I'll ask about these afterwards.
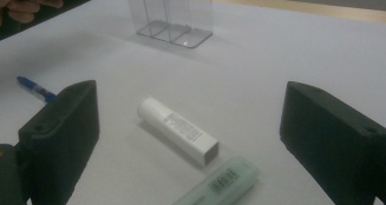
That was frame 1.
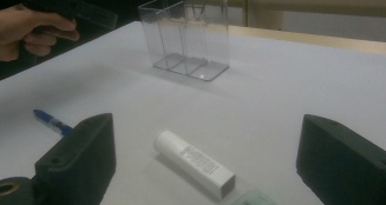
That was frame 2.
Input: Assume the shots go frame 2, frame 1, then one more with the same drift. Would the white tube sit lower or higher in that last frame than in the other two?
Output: higher
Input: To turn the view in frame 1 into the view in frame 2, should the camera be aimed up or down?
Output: up
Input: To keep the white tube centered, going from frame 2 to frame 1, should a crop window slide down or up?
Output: up
